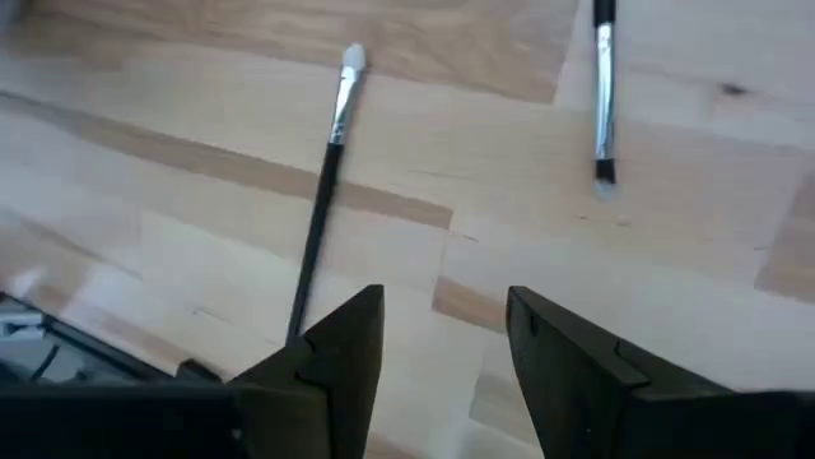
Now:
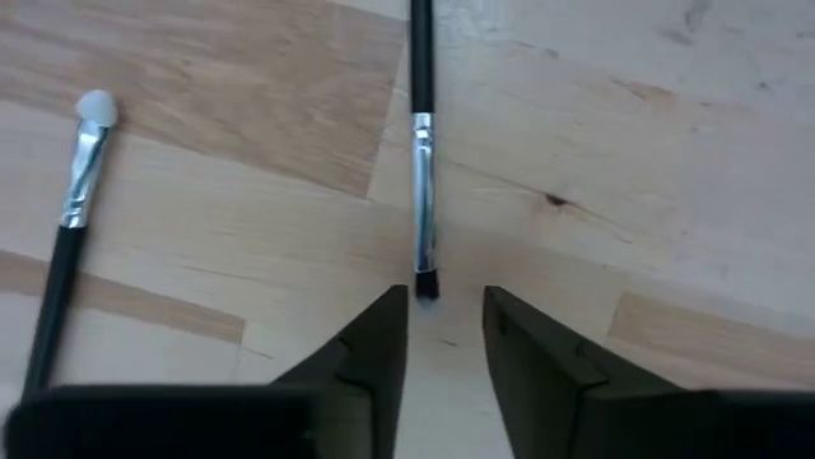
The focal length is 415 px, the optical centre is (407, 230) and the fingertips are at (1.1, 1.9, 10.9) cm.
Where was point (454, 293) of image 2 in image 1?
[632, 181]
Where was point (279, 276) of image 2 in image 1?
[479, 173]
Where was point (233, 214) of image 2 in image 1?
[446, 127]
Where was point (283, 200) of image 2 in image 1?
[484, 113]
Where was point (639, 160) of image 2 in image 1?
out of view
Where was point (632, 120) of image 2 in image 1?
out of view
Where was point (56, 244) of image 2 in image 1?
[325, 158]
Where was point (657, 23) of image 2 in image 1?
out of view
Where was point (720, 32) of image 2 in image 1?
out of view
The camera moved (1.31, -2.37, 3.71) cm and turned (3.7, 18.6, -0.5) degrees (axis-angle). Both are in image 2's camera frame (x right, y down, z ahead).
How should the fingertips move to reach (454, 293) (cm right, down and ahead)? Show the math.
In image 1: (632, 181)
Lens distortion: small
Corrected for the turn = (632, 181) rotated by (-3.7, -18.6, 0.5) degrees = (479, 213)
Parallax in y = 213 - 293 = -80 px
Pixels from centre = 213 - 230 = -17 px
Depth = (focal length * move down - pixels from centre * move ahead) / parallax = (415 * (-2.37) - (-17) * 3.71) / (-80) = (-983.55 - (-63.07)) / (-80) = -920.48 / (-80) = 11.5 cm
Right of the camera = (x - centre x) * depth / focal length = (454 - 407) * 11.5 / 415 = 1.3 cm
Down from the camera = (y - centre y) * depth / focal length = (293 - 230) * 11.5 / 415 = 1.7 cm
Offset = (right, down, depth) - fingertips = (1.3, 1.7, 11.5) - (1.1, 1.9, 10.9) = (0.2, -0.2, 0.6) cm
Between the fingers? maybe
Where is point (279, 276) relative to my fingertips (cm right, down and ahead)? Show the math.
In image 1: (479, 173)
Lens distortion: small
Corrected for the turn = (479, 173) rotated by (-3.7, -18.6, 0.5) degrees = (343, 201)
Parallax in y = 201 - 276 = -75 px
Pixels from centre = 201 - 230 = -29 px
Depth = (focal length * move down - pixels from centre * move ahead) / parallax = (415 * (-2.37) - (-29) * 3.71) / (-75) = (-983.55 - (-107.59)) / (-75) = -875.96 / (-75) = 11.7 cm
Right of the camera = (x - centre x) * depth / focal length = (279 - 407) * 11.7 / 415 = -3.6 cm
Down from the camera = (y - centre y) * depth / focal length = (276 - 230) * 11.7 / 415 = 1.3 cm
Offset = (right, down, depth) - fingertips = (-3.6, 1.3, 11.7) - (1.1, 1.9, 10.9) = (-4.7, -0.6, 0.8) cm
Between the fingers? maybe
